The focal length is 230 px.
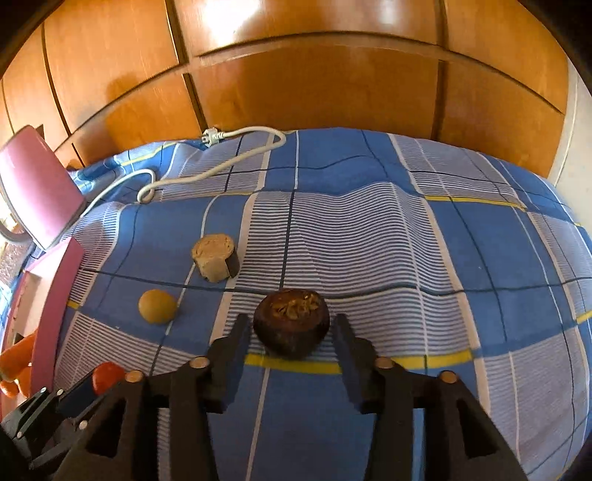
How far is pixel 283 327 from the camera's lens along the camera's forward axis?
0.115m

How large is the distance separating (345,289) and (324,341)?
1.49 inches

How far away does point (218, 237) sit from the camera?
16.3 cm

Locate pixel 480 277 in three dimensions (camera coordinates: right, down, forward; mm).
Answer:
(148, 15, 132)

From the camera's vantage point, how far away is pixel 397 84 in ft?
0.774

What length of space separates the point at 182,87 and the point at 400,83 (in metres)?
0.341

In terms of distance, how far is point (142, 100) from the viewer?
10.57 inches

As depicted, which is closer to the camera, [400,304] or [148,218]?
[400,304]

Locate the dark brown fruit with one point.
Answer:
[291,322]

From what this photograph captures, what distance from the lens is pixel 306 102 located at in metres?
0.284

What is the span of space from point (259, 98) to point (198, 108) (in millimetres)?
108

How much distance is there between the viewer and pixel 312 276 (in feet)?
0.512

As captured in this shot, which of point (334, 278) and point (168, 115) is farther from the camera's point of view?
point (168, 115)

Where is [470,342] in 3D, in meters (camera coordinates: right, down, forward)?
(0.114, 0.054, 0.104)

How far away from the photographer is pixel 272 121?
31.2 cm

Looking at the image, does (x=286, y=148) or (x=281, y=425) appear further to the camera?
(x=286, y=148)

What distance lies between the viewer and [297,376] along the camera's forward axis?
0.379 ft
